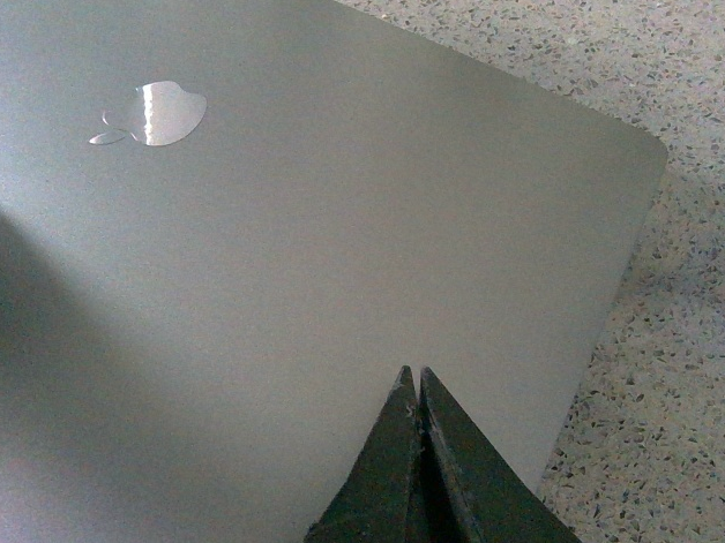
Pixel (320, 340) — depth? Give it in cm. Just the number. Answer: 11.6
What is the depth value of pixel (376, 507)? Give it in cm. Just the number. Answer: 6.2
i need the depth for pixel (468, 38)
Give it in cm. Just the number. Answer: 20.5
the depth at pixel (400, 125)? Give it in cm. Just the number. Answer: 17.9
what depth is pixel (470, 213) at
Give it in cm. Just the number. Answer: 15.8
